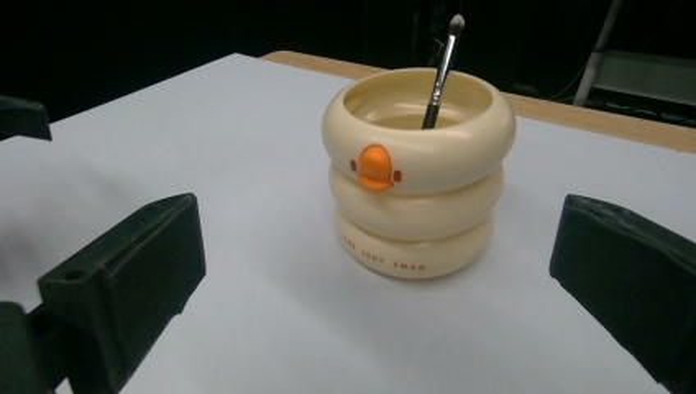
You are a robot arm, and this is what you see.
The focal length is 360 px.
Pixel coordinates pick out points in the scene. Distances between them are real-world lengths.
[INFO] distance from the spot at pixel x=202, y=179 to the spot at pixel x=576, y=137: 343 millimeters
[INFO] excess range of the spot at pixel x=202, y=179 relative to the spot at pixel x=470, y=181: 153 millimeters
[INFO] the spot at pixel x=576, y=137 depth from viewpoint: 324 millimeters
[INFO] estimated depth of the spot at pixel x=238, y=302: 215 millimeters
